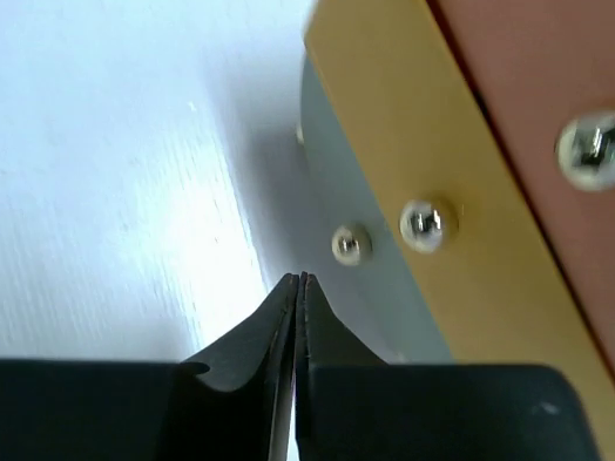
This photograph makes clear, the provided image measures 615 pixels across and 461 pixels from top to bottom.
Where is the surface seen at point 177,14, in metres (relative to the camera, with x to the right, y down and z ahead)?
(-0.088, -0.147, 0.313)

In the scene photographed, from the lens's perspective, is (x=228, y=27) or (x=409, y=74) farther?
(x=228, y=27)

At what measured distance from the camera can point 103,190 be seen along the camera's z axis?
0.28m

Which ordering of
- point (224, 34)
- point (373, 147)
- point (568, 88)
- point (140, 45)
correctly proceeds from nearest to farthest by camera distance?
point (568, 88) < point (373, 147) < point (140, 45) < point (224, 34)

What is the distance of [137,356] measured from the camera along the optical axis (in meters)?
0.26

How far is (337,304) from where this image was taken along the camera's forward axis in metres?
0.31

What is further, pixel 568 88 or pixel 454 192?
pixel 454 192

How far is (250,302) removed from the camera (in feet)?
0.95

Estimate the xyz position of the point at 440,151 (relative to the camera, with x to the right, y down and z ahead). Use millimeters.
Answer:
(48, -28, 164)

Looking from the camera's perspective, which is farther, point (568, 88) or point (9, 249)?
point (9, 249)

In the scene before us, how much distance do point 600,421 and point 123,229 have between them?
0.25m

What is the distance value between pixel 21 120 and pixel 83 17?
0.08 meters

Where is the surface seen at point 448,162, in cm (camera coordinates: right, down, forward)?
(5.0, -2.4, 16.3)

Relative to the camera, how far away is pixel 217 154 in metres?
0.30

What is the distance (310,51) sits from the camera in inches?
8.50

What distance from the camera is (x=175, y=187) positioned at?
0.29m

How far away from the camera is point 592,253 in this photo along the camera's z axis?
0.13 meters

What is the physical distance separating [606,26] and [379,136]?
0.309 ft

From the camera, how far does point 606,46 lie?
10.8 cm

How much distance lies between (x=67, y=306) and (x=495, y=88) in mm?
240

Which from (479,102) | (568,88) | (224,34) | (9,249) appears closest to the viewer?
(568,88)

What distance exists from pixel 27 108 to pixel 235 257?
149 mm

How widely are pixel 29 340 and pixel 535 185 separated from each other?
10.03 inches
